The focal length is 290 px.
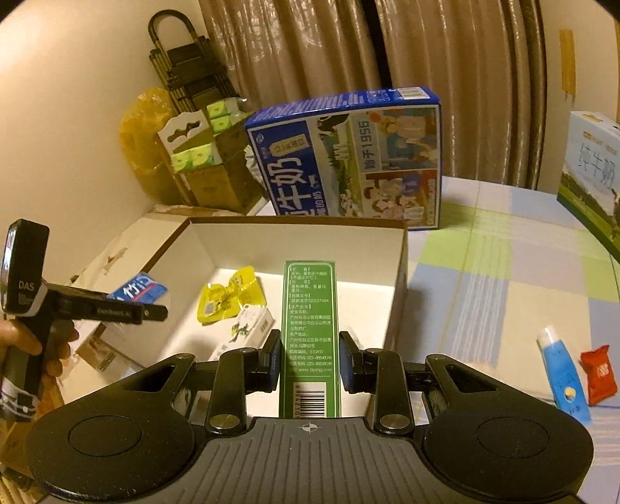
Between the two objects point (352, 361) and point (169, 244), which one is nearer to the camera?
point (352, 361)

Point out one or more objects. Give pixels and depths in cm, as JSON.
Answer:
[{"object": "green carton", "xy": [311, 333], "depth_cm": 13.4}, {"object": "yellow packet", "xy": [229, 297], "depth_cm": 44.1}]

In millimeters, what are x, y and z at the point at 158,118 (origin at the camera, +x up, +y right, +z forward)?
(786, -794, 1227)

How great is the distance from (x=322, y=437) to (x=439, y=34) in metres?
1.505

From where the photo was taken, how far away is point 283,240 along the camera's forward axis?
409 millimetres

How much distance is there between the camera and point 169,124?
4.098 feet

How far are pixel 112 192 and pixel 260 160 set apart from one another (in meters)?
1.415

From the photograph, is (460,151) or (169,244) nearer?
(169,244)

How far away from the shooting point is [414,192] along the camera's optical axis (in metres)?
0.424

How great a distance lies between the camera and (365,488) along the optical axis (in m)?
0.039

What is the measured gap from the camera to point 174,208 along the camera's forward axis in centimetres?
146.9

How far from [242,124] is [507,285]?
1244 mm

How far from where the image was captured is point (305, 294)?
146mm

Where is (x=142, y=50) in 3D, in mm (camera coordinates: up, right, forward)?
(1302, -996, 1146)

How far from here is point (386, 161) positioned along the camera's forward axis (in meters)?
0.395

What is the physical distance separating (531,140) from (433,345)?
131.0 cm

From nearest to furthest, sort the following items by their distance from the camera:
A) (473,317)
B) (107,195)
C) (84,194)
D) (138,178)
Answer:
(473,317)
(84,194)
(107,195)
(138,178)

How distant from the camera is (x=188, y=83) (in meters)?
1.439
